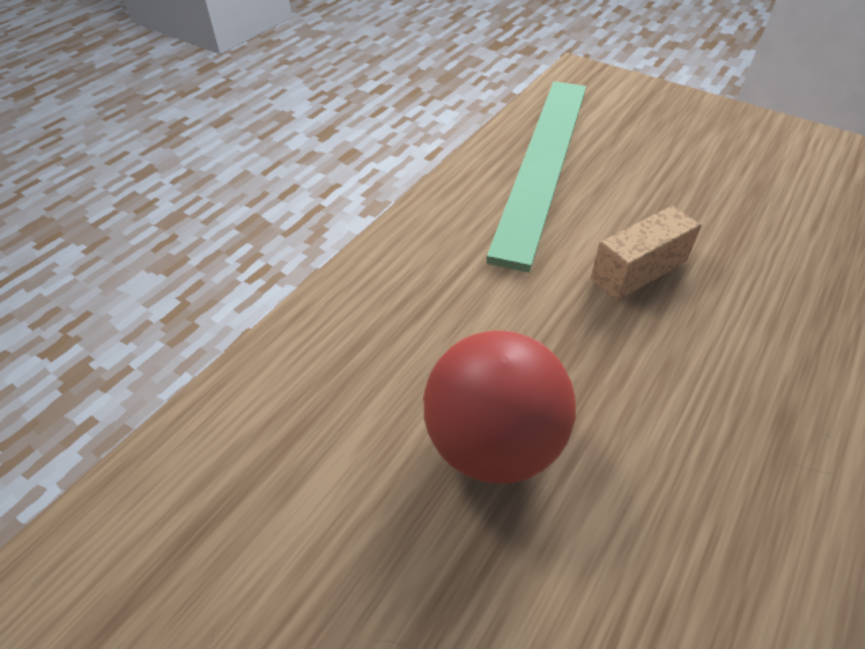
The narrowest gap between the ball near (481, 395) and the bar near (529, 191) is 3.6 inches.
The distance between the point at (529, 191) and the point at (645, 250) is 4.1 inches.
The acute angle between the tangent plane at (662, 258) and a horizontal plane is 90°.
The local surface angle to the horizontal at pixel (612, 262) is 89°.
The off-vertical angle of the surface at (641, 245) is 90°.
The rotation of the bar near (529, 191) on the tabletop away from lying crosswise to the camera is 72°.
